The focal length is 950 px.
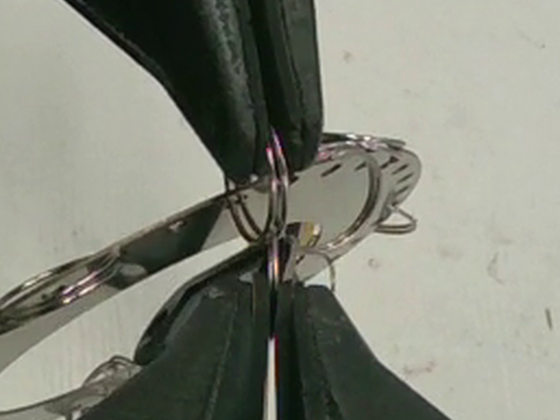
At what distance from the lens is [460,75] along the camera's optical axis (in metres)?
0.599

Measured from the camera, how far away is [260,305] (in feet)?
0.459

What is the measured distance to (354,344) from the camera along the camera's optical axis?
113 mm

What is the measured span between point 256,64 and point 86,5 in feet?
0.149

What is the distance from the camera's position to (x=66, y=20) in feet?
1.688

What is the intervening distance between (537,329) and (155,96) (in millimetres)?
248

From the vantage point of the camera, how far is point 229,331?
0.116m

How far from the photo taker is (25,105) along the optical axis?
482 millimetres

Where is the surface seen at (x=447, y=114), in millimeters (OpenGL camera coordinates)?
(103, 59, -580)

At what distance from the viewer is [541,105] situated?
61.2 cm

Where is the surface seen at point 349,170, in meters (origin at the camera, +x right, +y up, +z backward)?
(0.012, 0.007, -0.159)

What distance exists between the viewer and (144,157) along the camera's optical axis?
493 millimetres

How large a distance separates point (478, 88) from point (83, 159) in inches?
10.26

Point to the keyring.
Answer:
[92,297]
